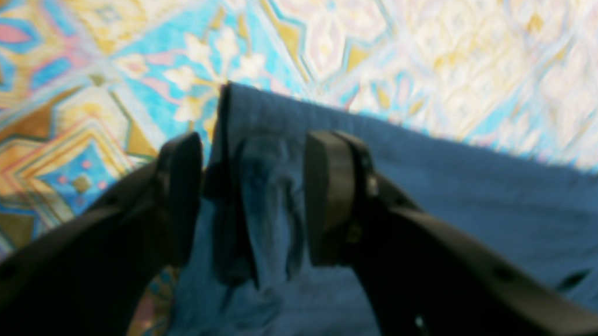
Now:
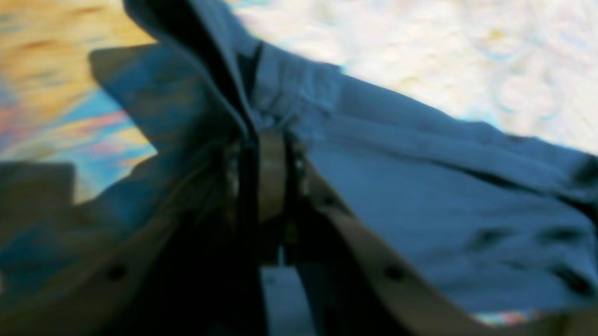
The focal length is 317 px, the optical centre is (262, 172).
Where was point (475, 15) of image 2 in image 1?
[516, 12]
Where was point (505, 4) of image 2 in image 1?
[545, 6]
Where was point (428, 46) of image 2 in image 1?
[470, 35]
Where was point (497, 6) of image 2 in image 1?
[538, 6]
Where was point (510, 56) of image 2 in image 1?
[551, 56]
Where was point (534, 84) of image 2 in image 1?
[576, 86]
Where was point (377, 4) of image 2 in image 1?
out of view
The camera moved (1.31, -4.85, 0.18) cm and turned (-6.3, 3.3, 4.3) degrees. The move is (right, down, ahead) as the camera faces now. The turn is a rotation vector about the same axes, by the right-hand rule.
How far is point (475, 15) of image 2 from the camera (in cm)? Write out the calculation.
Same point in image 1: (516, 12)
Lens distortion: small
Without the rotation = (516, 12) rotated by (6.3, -3.3, -4.3) degrees = (489, -45)
Shift in y = -45 − 15 = -60 px
Pixels from centre = -45 − 172 = -217 px
Depth = (focal length × move down − pixels from centre × move ahead) / shift = (317 × (-4.85) − (-217) × 0.18) / (-60) = (-1537.45 − (-39.06)) / (-60) = -1498.39 / (-60) = 25.0 cm
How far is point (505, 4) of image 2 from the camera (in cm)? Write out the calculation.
Same point in image 1: (545, 6)
Lens distortion: small
Without the rotation = (545, 6) rotated by (6.3, -3.3, -4.3) degrees = (517, -53)
Shift in y = -53 − 4 = -57 px
Pixels from centre = -53 − 172 = -225 px
Depth = (focal length × move down − pixels from centre × move ahead) / shift = (317 × (-4.85) − (-225) × 0.18) / (-57) = (-1537.45 − (-40.5)) / (-57) = -1496.95 / (-57) = 26.3 cm
